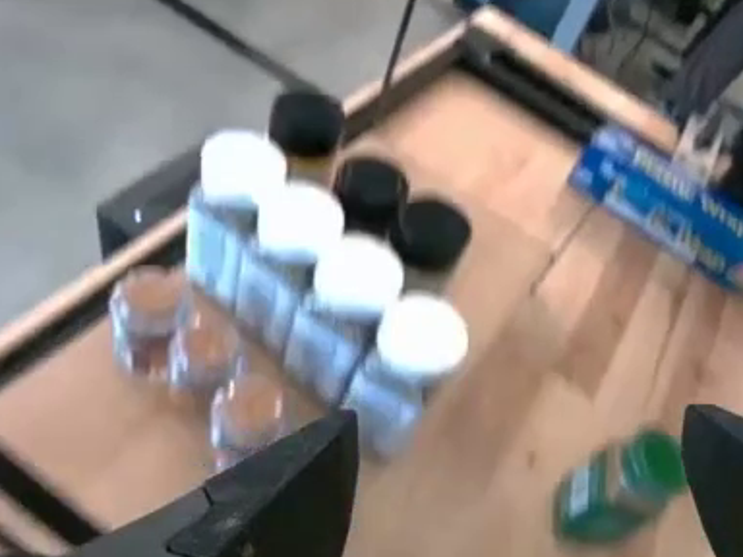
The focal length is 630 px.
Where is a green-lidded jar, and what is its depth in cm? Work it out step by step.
Location: (614, 492)
Edge pixels: (594, 456), (641, 522)
Span in pixels = sqrt((641 - 594)^2 + (522 - 456)^2) = 81 px
Real span: about 5.0 cm
Depth = focal length * real span / span in pixels = 630 * 5.0 / 81 = 38.9 cm
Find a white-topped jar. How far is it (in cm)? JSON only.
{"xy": [360, 273], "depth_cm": 32.3}
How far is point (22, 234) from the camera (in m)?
1.377
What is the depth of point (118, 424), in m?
0.345
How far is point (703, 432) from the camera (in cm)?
9.9
